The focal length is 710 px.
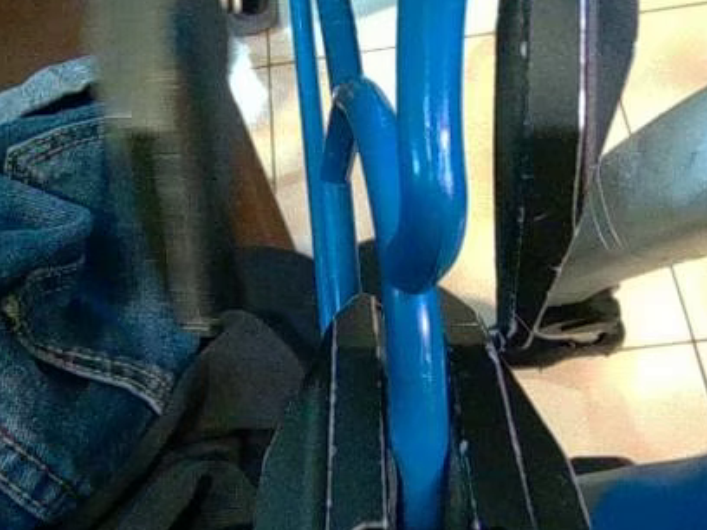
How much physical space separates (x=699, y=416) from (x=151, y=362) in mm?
956

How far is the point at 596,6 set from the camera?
8.2 centimetres

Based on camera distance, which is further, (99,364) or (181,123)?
(99,364)

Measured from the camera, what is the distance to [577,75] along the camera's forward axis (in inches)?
3.18

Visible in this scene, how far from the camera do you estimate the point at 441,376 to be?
7.7 cm

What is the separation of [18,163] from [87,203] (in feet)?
0.103

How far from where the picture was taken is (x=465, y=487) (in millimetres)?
71

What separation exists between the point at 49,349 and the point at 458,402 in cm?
20.8

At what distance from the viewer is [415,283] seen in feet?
0.248

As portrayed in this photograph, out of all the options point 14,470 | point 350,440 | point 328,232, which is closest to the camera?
point 350,440

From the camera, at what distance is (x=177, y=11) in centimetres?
9.0

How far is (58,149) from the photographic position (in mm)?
279

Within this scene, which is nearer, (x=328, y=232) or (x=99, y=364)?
(x=328, y=232)

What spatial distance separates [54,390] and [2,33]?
26.2cm

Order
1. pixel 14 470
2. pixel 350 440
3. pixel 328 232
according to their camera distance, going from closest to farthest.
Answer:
pixel 350 440, pixel 328 232, pixel 14 470

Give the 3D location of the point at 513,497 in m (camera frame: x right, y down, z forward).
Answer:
(0.015, 0.022, 0.069)

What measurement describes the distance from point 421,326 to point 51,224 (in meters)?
0.217

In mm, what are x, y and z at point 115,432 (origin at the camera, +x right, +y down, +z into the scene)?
(-85, 59, 254)

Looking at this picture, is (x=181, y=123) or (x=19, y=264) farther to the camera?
(x=19, y=264)

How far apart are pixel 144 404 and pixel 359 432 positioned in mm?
207

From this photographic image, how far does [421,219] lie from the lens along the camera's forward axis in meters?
0.069

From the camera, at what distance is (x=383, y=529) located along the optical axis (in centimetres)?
6.7

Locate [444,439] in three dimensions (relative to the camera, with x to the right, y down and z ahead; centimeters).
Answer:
(1.0, 1.8, 7.6)
